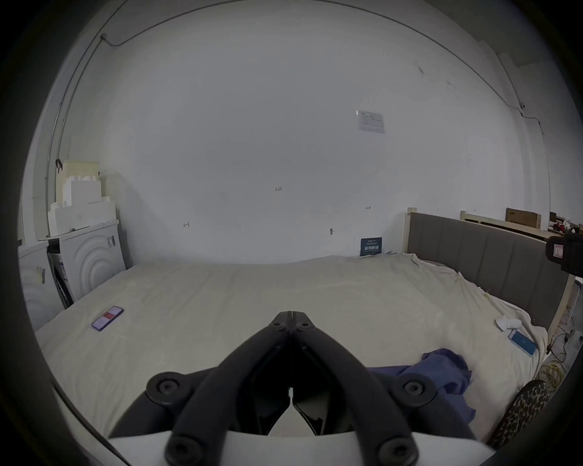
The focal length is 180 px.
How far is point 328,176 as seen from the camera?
1.117 meters

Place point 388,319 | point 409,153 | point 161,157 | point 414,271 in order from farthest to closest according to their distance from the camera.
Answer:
point 409,153, point 161,157, point 414,271, point 388,319

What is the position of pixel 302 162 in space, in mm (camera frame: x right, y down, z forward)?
(67, -453, 1086)

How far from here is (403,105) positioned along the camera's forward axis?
1.042m

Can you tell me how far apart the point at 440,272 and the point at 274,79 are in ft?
5.223

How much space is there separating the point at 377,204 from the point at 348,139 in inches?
19.63

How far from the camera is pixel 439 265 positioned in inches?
30.61

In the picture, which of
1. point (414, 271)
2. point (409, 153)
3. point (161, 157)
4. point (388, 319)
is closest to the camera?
point (388, 319)

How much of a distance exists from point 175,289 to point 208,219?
526mm

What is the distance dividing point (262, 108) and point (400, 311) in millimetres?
1330

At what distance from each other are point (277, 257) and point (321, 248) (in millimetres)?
304

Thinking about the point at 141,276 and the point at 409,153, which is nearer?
the point at 141,276

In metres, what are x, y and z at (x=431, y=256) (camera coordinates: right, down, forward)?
(0.855, 0.140, 0.873)

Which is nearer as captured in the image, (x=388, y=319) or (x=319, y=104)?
(x=388, y=319)

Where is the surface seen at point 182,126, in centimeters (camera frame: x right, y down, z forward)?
(-76.1, -74.5, 95.6)

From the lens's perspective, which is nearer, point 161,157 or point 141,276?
point 141,276

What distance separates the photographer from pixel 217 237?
1131mm

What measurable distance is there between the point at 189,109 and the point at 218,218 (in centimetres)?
83.5

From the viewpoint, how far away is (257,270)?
3.283 ft

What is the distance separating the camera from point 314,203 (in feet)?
3.750

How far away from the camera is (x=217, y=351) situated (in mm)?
396

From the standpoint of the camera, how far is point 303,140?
1.059 meters

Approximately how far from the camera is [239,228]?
113.2 centimetres
